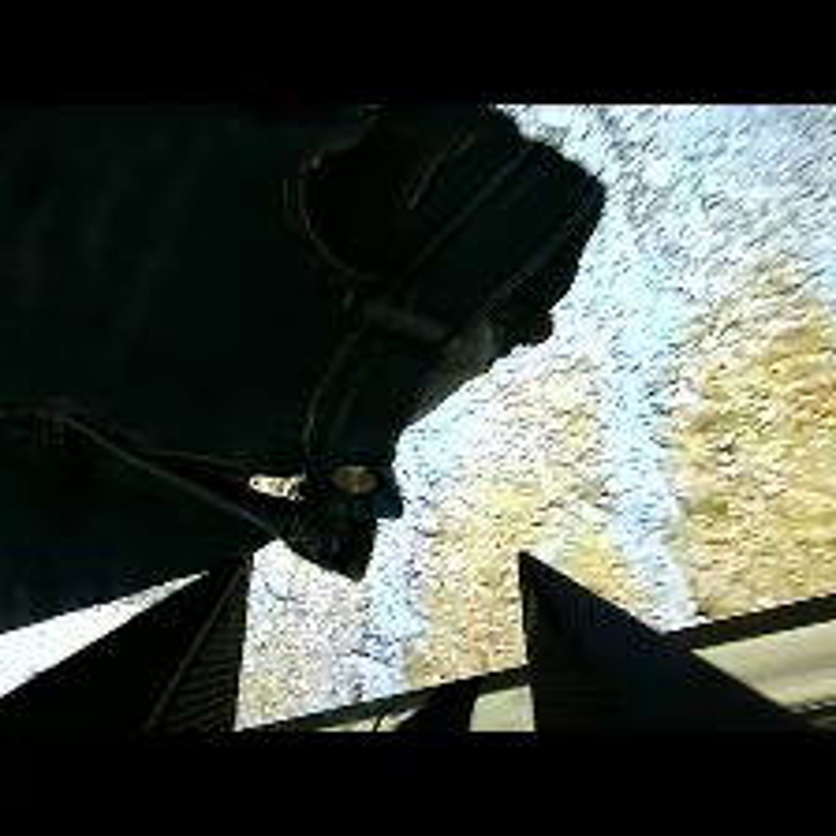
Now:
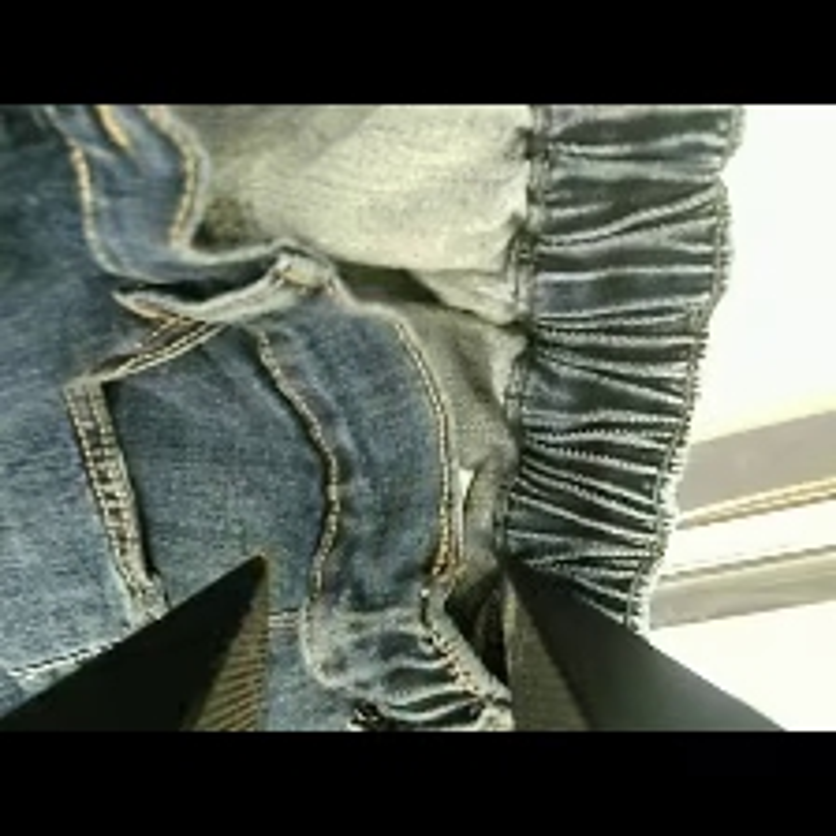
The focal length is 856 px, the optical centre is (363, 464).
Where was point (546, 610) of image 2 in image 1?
on the gripper
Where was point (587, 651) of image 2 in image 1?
on the gripper
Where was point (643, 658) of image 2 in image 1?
on the gripper
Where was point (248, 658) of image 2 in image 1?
on the gripper
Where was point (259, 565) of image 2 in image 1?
on the gripper
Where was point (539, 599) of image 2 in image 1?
on the gripper
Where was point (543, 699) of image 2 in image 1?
on the gripper
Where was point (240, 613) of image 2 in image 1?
on the gripper
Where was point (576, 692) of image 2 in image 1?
on the gripper
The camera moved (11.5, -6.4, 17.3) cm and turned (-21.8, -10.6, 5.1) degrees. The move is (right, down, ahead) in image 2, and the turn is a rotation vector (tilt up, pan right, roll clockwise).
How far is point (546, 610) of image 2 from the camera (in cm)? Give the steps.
Match in image 1: it moves with the camera, so can't triangulate
Estimated depth ≈ 13.7 cm
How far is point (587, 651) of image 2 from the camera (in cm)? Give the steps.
Match in image 1: it moves with the camera, so can't triangulate
Estimated depth ≈ 12.2 cm
